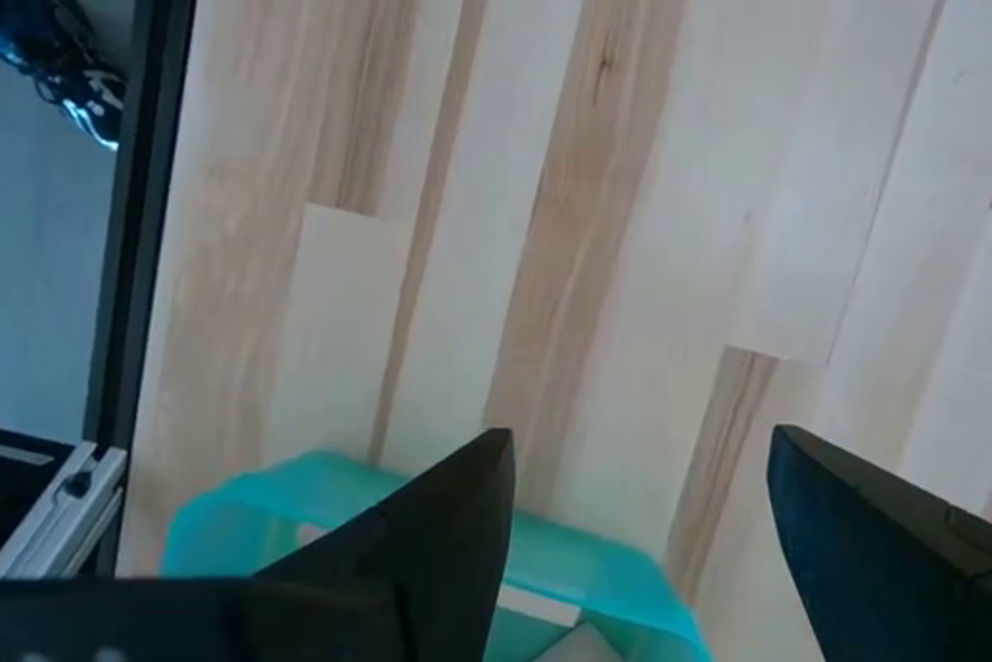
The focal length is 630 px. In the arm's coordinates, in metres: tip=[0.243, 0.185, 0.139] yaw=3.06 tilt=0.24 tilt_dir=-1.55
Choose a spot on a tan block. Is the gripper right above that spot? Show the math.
Tan block: pixel (561, 659)
Going straight down, the gripper lands at: (616, 351)
Error right in the image ≈ -0.023 m
Error up in the image ≈ -0.128 m
Image right, in the arm's axes = (cos(yaw), sin(yaw)) = (cos(3.06), sin(3.06)) = (-0.997, 0.082)
Image up, in the arm's axes = (-sin(yaw), cos(yaw)) = (-0.082, -0.997)
Move = error right × image right + error up × image up = -0.023 × (-0.997, 0.082) + (-0.128) × (-0.082, -0.997) = (0.033, 0.126) m
New position = tip + move = (0.243, 0.185) + (0.033, 0.126) = (0.276, 0.311) m
Distance to move = √(0.033² + 0.126²) = 0.130 m
Lined up (within 0.02 m)? 0.130 ≥ 0.02, so no
